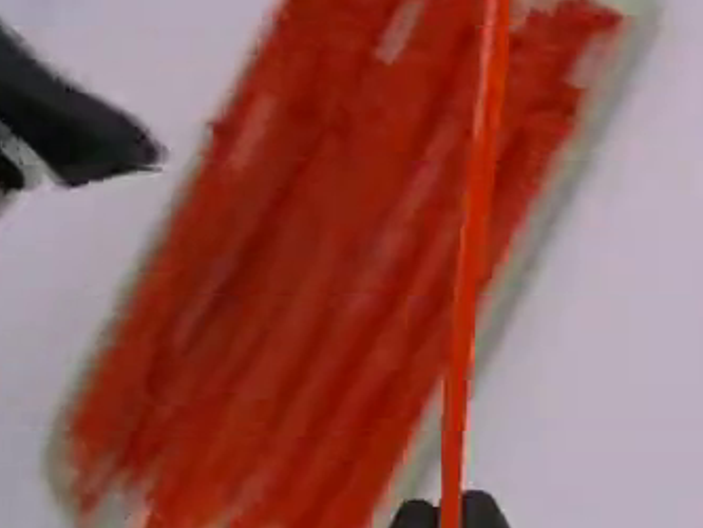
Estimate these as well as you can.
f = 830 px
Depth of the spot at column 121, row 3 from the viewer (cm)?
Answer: 71.4 cm
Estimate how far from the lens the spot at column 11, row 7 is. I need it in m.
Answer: 0.823 m
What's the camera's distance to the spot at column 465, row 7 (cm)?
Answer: 41.2 cm
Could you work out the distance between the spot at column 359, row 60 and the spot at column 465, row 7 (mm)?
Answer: 73 mm
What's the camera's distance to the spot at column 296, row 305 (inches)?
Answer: 16.7 in
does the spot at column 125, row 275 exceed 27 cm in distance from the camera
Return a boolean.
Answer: true
